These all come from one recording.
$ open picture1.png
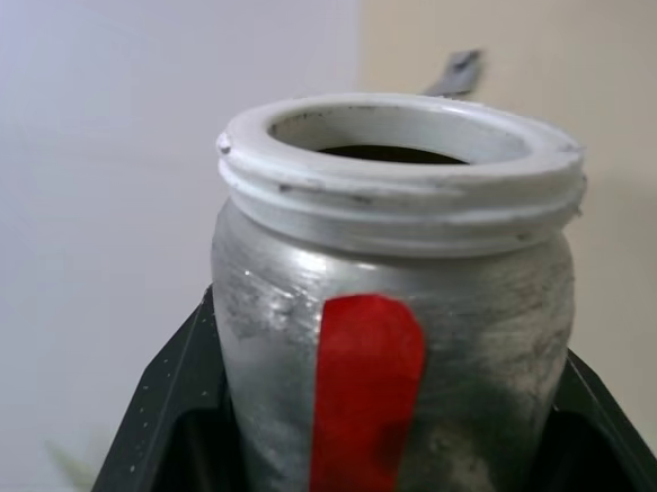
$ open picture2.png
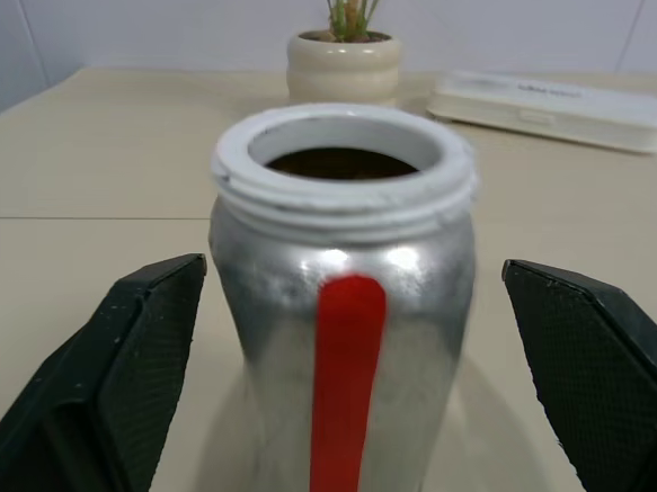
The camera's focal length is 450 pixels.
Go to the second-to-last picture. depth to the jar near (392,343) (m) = 0.055
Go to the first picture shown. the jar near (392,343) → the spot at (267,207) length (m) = 0.023
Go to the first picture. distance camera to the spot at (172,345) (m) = 0.067
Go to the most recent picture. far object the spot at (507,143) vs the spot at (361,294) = spot at (507,143)
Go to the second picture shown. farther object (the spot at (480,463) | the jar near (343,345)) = spot at (480,463)
